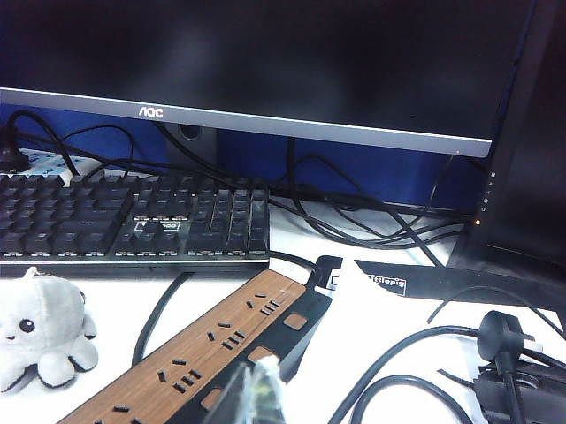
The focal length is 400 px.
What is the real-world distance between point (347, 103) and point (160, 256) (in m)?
0.22

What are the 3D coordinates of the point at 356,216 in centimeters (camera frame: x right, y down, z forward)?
(8.8, 0.8, 51.6)

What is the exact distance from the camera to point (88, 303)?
1.137 ft

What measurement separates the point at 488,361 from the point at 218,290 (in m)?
0.23

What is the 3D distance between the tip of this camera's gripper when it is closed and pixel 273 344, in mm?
187

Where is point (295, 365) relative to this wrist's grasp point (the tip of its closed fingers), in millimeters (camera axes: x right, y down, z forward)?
(14, 71, 187)

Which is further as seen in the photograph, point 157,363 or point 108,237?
point 108,237

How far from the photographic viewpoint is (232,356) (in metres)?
0.26

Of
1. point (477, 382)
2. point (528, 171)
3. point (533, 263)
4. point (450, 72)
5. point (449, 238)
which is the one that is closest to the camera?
point (477, 382)

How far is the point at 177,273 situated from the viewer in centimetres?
38.9

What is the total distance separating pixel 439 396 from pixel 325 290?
0.13 m

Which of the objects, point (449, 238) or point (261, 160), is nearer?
point (449, 238)

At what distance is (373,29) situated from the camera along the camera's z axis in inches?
12.90

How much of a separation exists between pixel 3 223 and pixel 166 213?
0.474ft

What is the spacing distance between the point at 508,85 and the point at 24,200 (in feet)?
1.54

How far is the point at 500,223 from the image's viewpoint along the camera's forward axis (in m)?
0.40

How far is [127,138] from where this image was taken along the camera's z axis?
566 mm

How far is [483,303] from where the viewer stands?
1.221 ft

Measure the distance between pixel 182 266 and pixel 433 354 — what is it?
22.4cm

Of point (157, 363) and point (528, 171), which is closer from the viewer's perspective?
point (157, 363)

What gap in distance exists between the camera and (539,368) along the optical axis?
0.27 metres

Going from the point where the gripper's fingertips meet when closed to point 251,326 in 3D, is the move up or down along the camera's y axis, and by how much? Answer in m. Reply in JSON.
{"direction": "down", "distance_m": 0.046}

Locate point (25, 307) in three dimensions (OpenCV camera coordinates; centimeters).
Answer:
(-17.0, 6.3, 26.0)

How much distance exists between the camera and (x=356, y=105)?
35.6 centimetres

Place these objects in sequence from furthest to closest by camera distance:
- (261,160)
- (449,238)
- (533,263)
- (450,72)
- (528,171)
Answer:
(261,160), (449,238), (533,263), (528,171), (450,72)

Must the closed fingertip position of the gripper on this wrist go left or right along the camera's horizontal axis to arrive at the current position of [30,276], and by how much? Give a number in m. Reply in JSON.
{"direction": "left", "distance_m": 0.165}

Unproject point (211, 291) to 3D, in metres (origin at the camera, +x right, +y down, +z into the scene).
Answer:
(-0.070, 0.075, 0.371)
